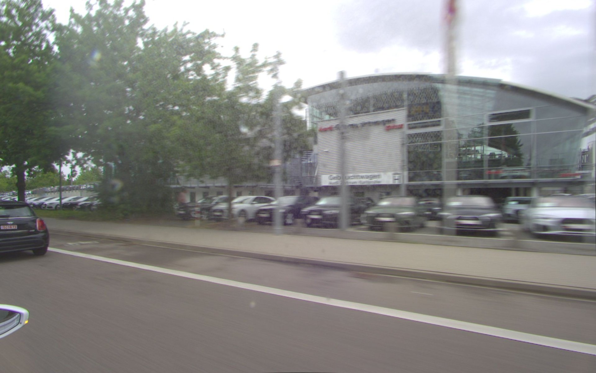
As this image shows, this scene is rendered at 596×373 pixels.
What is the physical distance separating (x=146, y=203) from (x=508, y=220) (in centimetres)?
2200

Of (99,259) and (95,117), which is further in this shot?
(95,117)

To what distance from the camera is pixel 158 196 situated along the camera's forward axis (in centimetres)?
1925

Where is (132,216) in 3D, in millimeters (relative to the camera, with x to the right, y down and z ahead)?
(-9453, 1311, 17357)

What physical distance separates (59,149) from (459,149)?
27.5 meters

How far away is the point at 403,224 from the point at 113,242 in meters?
10.1

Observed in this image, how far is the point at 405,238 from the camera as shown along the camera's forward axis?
937 cm

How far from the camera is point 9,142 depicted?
1764 centimetres

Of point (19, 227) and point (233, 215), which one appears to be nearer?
point (19, 227)

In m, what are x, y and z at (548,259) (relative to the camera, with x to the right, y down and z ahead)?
(5.11, 1.31, 6.23)

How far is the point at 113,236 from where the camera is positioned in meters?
11.0

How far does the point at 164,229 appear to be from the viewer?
40.4ft

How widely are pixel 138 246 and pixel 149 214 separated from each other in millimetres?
9604

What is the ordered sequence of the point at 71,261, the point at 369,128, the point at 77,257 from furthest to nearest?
1. the point at 369,128
2. the point at 77,257
3. the point at 71,261

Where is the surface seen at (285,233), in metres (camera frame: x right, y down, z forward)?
(-0.46, 1.35, 10.42)

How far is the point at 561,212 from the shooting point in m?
9.10

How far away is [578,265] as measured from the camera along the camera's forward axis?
5736mm

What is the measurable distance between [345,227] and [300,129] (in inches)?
200

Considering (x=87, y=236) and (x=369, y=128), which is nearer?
(x=87, y=236)

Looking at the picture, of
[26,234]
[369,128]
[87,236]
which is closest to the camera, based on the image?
[26,234]

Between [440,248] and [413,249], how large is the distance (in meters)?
0.69

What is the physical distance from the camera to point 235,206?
1562 centimetres

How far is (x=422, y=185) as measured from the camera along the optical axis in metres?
26.2
